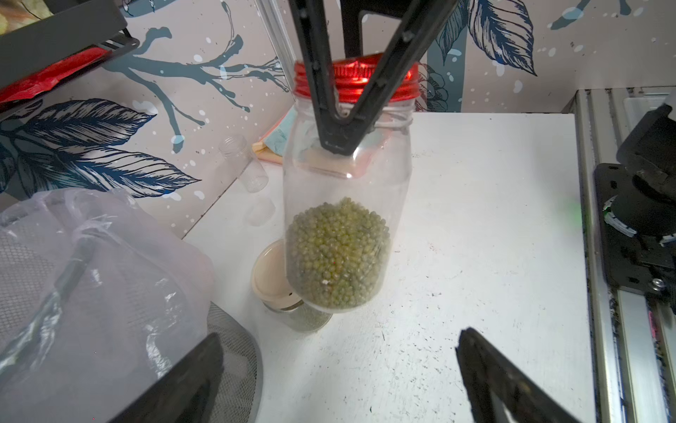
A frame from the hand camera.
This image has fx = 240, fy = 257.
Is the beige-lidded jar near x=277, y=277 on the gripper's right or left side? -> left
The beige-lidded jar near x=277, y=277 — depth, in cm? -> 28
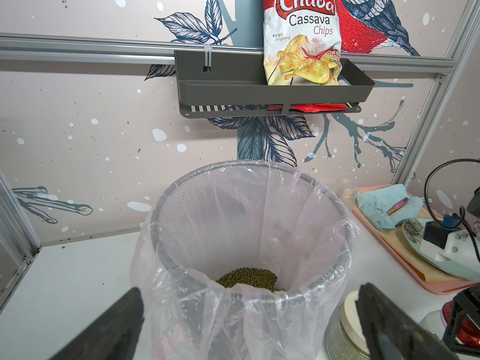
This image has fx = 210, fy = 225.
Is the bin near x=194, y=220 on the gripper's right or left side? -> left
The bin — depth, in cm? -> 34
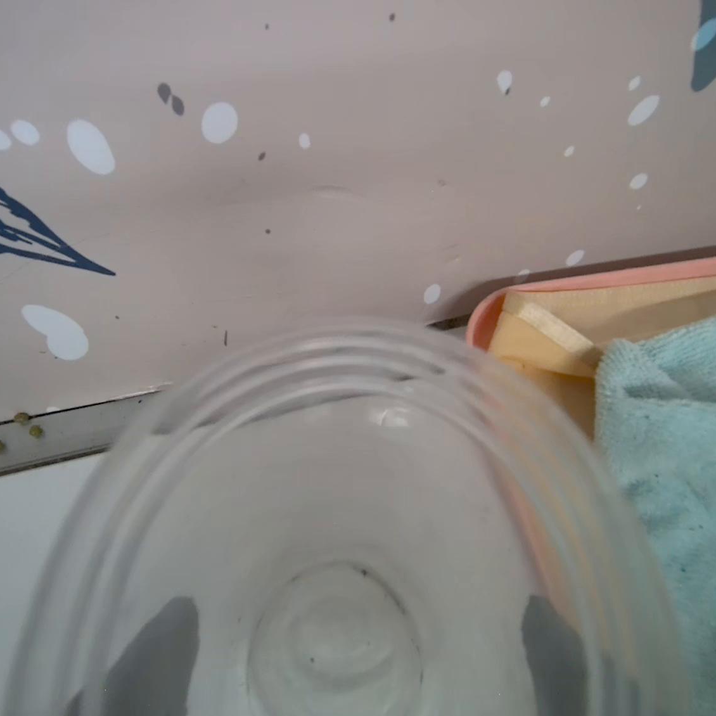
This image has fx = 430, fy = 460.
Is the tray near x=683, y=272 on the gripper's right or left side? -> right
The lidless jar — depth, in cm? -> 16
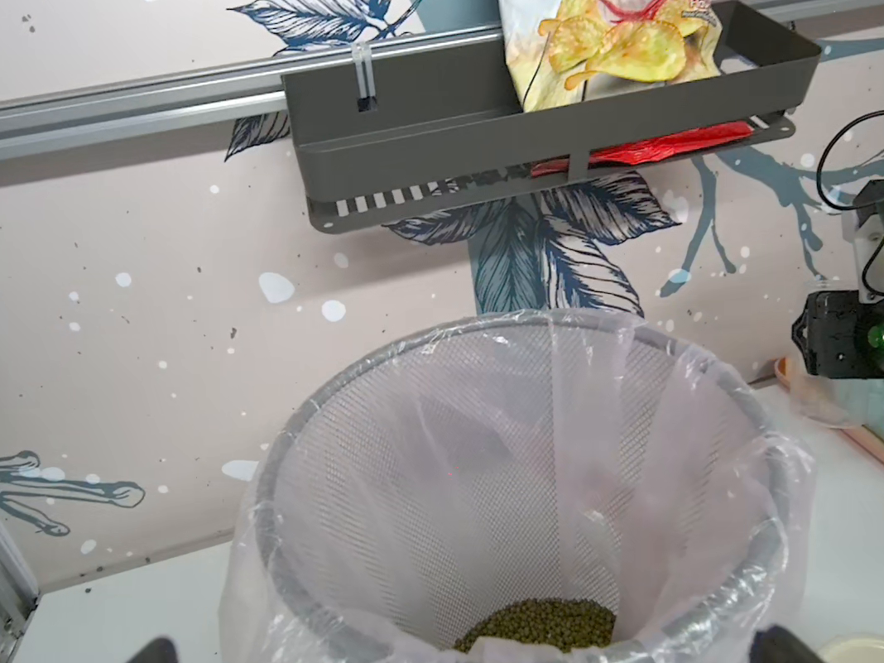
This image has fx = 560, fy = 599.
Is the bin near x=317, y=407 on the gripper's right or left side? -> left
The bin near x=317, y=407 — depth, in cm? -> 31
